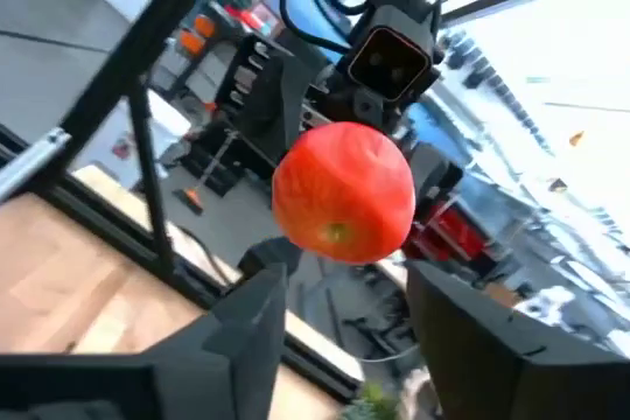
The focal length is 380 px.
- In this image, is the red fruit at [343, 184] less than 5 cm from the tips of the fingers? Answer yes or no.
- no
